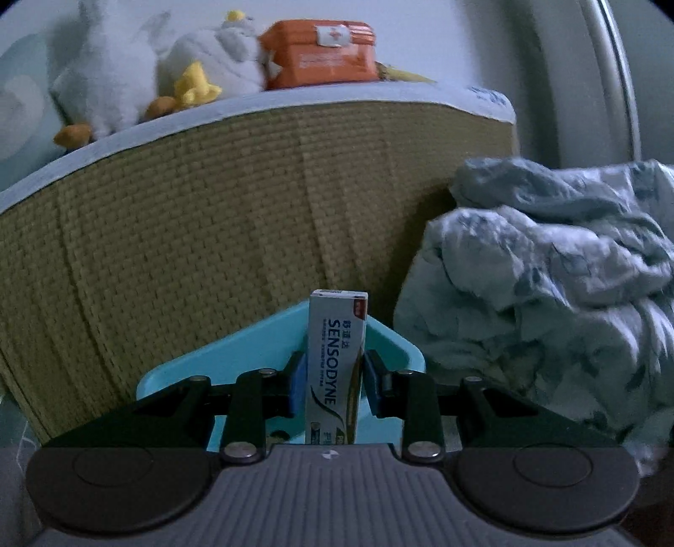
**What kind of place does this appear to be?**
A bedroom, on or beside a bed

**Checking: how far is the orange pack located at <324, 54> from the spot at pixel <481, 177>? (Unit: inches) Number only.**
12.4

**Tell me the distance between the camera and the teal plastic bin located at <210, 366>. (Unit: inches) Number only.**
12.9

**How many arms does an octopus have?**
Eight

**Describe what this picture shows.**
A black two-fingered gripper holds a white Sensodyne box in front of a light blue plastic bin, with a woven tan panel, plush toys, an orange case and a crumpled patterned blanket behind it.

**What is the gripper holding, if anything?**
It is holding a toothpaste box upright between its two black fingers.

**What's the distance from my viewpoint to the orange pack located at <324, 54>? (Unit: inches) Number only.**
16.2

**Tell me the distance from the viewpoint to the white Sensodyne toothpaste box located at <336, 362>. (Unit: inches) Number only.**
5.3

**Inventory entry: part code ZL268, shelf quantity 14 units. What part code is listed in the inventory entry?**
ZL268

